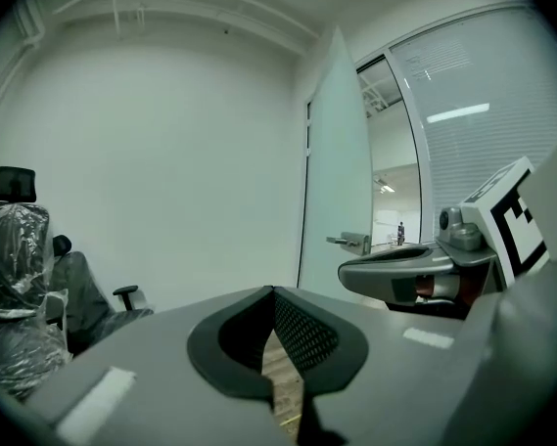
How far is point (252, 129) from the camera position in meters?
1.131

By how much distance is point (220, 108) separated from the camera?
97.9 cm

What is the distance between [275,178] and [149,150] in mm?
1006

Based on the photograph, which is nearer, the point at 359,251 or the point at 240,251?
the point at 359,251

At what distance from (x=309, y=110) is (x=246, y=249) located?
1.395 m

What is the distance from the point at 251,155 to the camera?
3.739 feet

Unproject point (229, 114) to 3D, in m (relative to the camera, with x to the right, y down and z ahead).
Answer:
(-0.401, -0.903, 1.022)

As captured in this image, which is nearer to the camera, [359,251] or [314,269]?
[359,251]

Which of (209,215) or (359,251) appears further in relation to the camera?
(209,215)

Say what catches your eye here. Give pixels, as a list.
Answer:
- door (336, 167)

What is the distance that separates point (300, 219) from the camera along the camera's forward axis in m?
1.231

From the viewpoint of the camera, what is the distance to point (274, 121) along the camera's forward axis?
4.063ft

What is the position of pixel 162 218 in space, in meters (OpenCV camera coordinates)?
(-0.775, -0.025, 0.826)

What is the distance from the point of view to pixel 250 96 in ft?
3.603

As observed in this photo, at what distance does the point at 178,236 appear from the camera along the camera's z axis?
891 millimetres

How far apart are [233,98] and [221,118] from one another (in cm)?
26.4

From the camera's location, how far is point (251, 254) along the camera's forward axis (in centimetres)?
117.2

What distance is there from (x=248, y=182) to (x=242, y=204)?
0.190m
